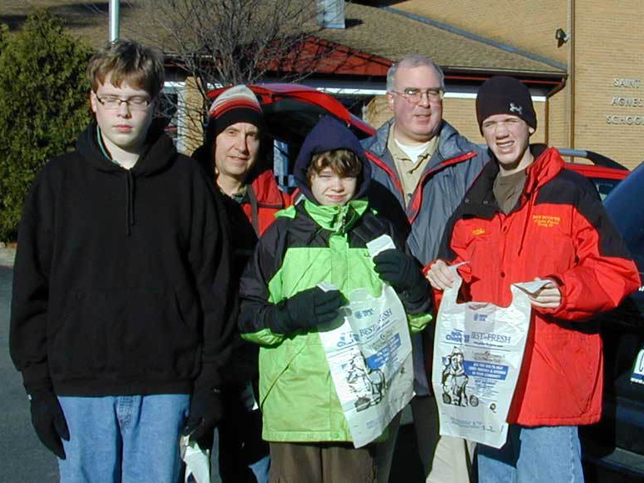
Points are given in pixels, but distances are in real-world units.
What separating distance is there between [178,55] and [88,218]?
14.0 meters

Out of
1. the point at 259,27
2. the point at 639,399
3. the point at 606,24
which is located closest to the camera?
the point at 639,399

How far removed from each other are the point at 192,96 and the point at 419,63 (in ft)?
44.4

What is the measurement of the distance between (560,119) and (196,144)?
32.0 ft

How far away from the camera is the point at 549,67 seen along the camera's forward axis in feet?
69.7

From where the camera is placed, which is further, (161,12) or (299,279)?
(161,12)

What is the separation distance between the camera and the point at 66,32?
17.8 metres

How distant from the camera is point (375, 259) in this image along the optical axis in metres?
3.15

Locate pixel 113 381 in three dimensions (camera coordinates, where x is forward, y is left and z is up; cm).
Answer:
(283, 69, -46)

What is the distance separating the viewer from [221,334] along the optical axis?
299cm

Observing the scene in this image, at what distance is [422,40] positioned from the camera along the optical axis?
887 inches

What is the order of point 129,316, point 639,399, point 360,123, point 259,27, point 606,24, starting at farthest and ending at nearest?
point 606,24 > point 259,27 > point 360,123 > point 639,399 > point 129,316

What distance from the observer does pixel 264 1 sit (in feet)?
52.6

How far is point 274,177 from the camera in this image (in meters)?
3.76

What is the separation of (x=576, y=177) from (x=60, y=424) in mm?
2039

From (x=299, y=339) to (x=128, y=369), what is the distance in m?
0.67

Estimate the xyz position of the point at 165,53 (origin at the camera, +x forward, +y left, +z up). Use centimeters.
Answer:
(1644, 299, 359)

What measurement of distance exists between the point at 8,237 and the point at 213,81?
188 inches

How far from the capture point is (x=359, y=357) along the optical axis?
3.12 m

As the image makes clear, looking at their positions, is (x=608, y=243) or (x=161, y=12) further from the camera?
(x=161, y=12)

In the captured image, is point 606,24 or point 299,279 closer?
point 299,279

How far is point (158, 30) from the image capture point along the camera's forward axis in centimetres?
1774

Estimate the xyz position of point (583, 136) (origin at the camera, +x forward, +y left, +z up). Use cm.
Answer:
(2171, -659, 265)
